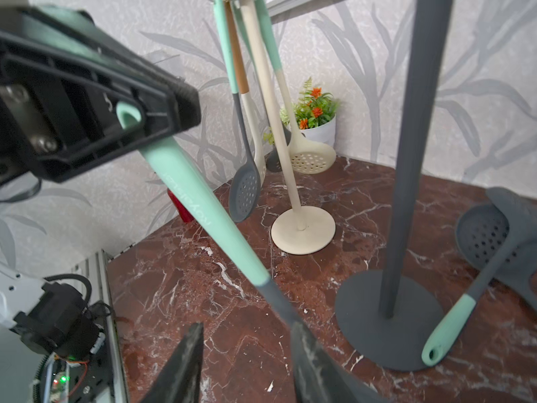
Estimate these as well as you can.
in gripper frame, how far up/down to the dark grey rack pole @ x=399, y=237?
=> down: 4.8 centimeters
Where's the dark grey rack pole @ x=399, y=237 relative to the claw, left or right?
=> right
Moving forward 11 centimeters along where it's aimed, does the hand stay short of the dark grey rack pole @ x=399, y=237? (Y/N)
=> Y
